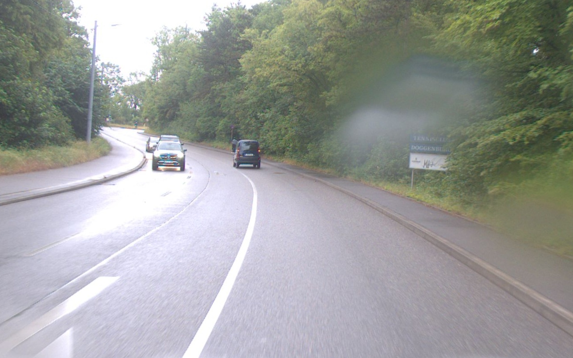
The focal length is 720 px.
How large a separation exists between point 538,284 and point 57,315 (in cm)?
498

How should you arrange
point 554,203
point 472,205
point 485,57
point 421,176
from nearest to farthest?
point 554,203 < point 472,205 < point 485,57 < point 421,176

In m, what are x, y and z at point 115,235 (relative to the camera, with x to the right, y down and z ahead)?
(-2.97, 0.93, 12.77)

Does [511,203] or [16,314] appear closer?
[16,314]

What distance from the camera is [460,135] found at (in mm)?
19314

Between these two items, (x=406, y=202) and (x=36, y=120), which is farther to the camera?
(x=36, y=120)

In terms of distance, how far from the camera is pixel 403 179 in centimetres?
2770

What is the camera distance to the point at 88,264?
31.9 feet

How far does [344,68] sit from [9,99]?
15.2 meters

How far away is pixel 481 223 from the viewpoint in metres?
14.3

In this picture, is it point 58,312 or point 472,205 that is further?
point 472,205

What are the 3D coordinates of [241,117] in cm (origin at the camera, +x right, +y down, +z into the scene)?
(-439, -579, 7128)

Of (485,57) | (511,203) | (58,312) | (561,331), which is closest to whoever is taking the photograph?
(561,331)

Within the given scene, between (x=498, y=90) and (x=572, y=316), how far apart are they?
14974 mm

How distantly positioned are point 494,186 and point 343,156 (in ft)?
68.7

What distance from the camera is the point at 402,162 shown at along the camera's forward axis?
93.2ft

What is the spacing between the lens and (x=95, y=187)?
26.1 meters

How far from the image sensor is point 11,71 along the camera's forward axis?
34.8m

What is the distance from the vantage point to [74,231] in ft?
43.4

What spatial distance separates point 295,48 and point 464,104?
23.6 metres

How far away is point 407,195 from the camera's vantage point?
2244 centimetres

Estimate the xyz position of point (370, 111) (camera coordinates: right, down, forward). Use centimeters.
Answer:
(392, -299, 3344)

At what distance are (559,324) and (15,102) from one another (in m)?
30.7
